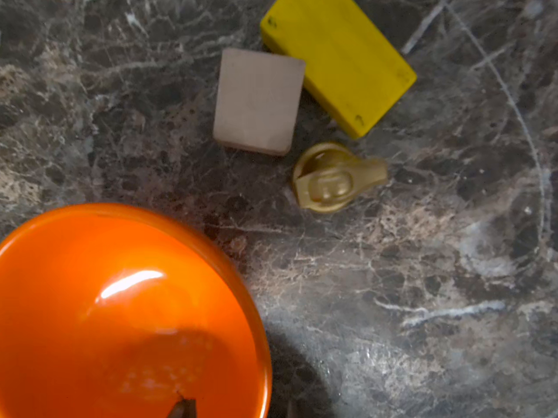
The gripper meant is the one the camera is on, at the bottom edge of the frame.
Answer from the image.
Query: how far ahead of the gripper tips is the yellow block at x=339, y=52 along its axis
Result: 7.1 cm
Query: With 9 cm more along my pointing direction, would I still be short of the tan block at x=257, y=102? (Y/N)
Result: N
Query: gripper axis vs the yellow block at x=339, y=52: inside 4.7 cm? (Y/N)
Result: N
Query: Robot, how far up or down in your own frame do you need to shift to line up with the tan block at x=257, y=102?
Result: up by 8.3 cm
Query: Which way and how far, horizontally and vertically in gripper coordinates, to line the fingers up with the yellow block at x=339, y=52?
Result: right by 3.8 cm, then up by 9.9 cm
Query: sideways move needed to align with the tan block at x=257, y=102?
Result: right by 0.6 cm
